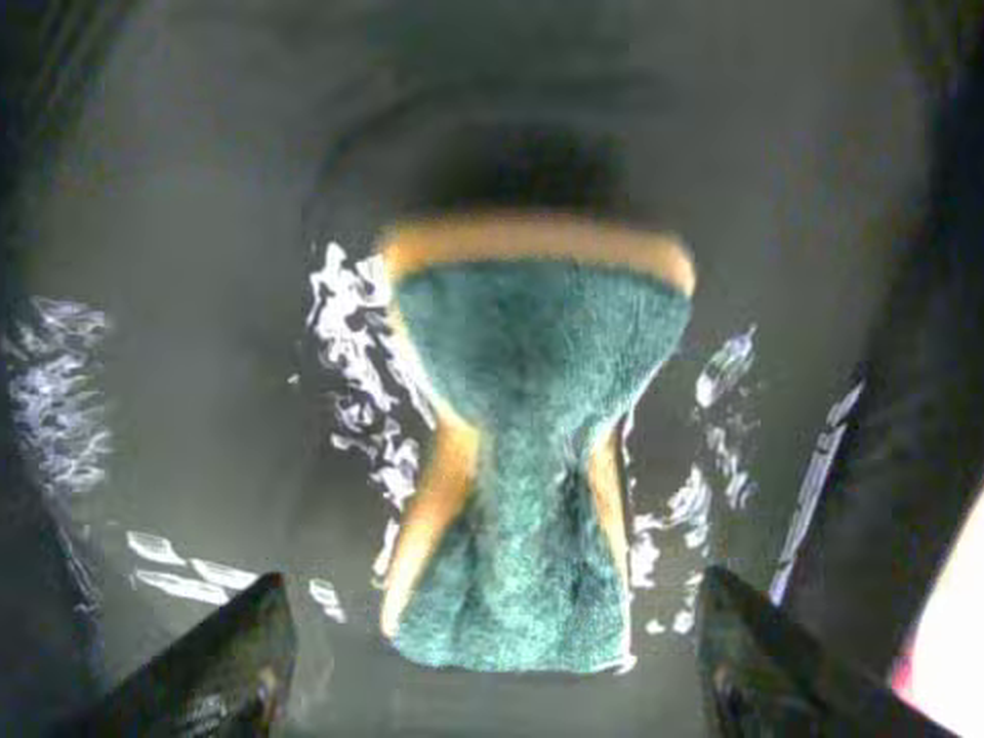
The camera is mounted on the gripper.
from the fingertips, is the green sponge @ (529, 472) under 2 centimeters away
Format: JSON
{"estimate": false}

